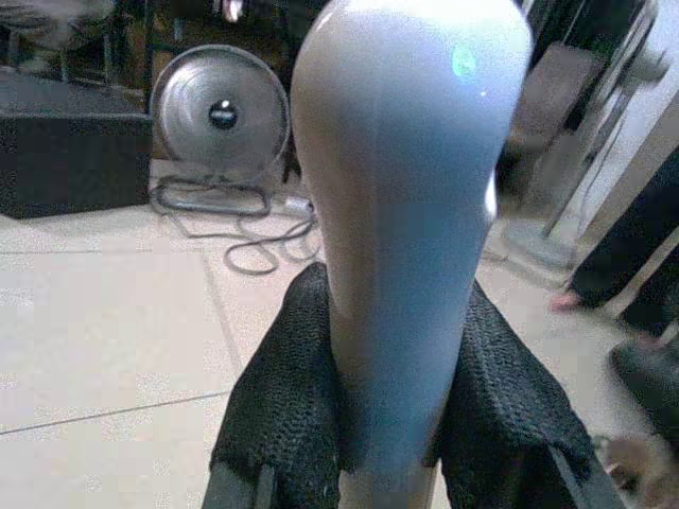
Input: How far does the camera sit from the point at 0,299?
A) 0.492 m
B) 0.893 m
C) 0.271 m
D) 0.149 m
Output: B)
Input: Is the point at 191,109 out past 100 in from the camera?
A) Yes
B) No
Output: B)
